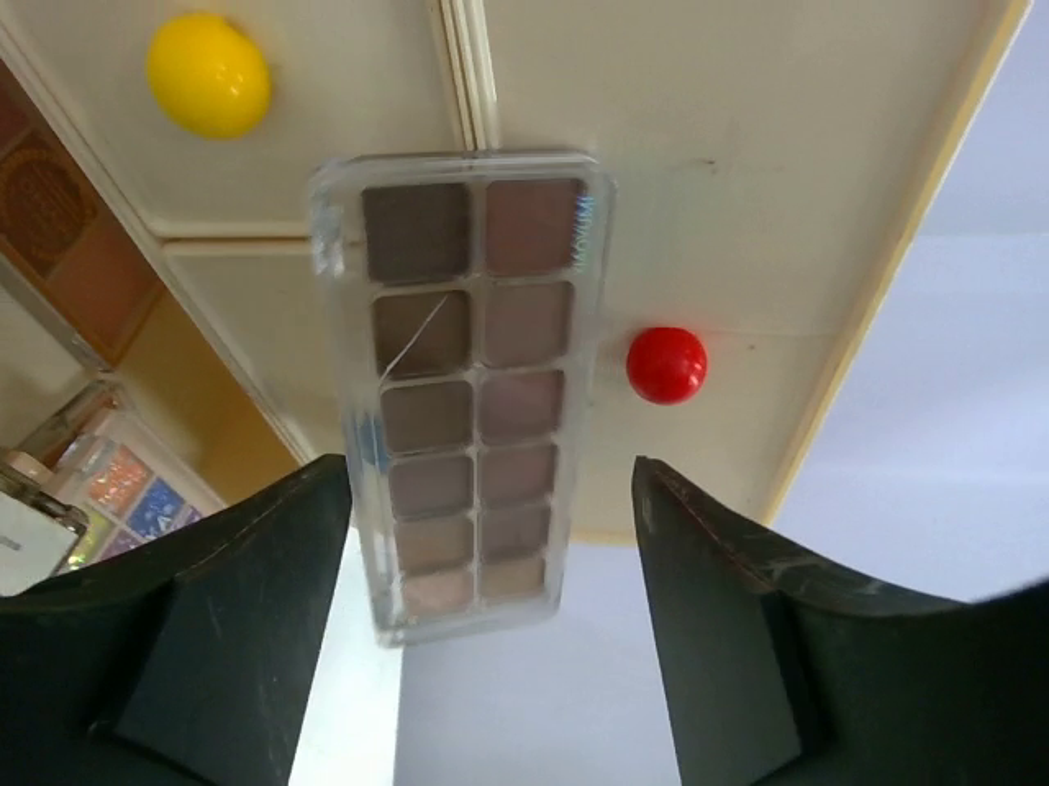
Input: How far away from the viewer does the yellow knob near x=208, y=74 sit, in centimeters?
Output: 11 cm
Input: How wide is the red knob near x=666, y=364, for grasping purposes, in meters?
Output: 0.02 m
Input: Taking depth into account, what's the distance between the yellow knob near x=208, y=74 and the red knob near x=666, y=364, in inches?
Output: 4 in
